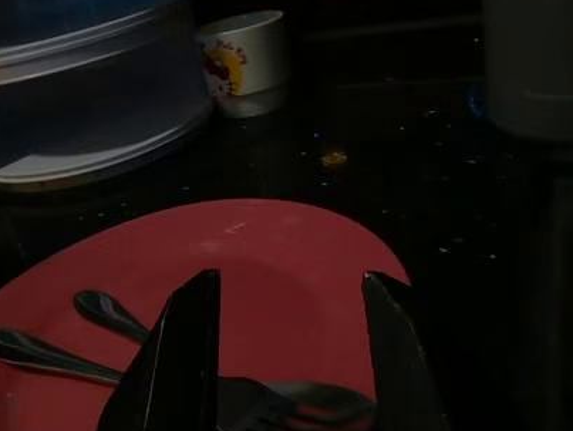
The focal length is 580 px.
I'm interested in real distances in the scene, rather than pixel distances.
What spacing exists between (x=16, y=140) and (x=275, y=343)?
389 mm

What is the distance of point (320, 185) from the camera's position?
39.9 centimetres

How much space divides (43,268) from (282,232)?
0.460ft

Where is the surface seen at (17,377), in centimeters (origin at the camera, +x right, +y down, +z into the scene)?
(-12.7, 7.7, 26.3)

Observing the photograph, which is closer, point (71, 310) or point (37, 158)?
point (71, 310)

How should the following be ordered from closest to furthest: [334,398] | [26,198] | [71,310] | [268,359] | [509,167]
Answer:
1. [334,398]
2. [268,359]
3. [71,310]
4. [509,167]
5. [26,198]

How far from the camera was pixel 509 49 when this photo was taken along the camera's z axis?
0.383m

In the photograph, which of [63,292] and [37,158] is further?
[37,158]

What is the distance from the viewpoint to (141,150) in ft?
1.601

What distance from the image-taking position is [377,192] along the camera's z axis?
0.376 metres

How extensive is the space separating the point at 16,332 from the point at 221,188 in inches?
7.29

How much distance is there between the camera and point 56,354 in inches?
10.65

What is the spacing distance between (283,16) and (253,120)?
12.3 centimetres

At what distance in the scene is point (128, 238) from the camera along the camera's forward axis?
1.115ft

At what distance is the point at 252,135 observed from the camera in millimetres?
507

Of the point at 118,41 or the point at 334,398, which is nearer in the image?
the point at 334,398

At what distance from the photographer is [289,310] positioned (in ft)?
0.890

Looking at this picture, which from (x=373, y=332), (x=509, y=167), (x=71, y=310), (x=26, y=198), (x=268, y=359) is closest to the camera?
(x=373, y=332)

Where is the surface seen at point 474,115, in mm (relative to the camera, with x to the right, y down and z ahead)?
(146, -79, 457)

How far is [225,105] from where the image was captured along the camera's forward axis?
0.550m

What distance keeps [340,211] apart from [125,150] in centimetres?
22.0

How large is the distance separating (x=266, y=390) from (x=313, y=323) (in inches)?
2.05

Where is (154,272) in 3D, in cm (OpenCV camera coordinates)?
(-7.5, 3.2, 32.1)
